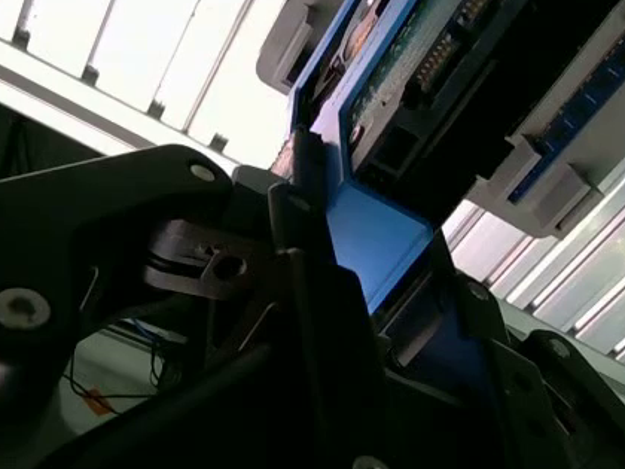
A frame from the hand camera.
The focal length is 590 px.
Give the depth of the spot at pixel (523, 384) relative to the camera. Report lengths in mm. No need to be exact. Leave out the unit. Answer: 93
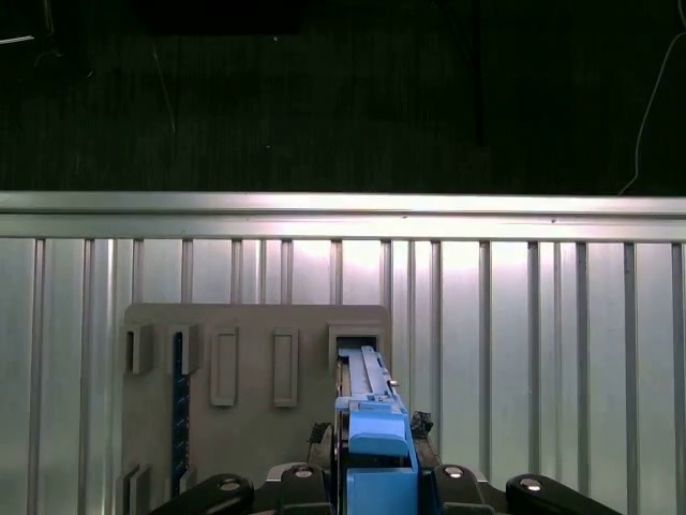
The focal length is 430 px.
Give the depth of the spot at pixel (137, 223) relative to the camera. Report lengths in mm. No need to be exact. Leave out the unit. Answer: 338
